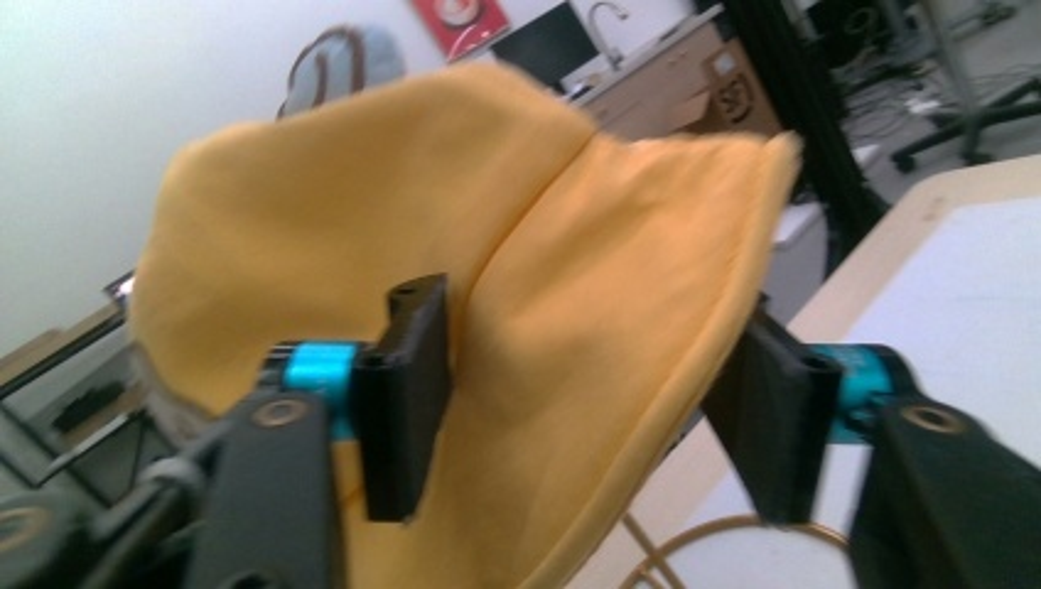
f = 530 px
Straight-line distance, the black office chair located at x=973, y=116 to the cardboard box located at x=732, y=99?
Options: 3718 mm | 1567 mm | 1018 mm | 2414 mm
1018 mm
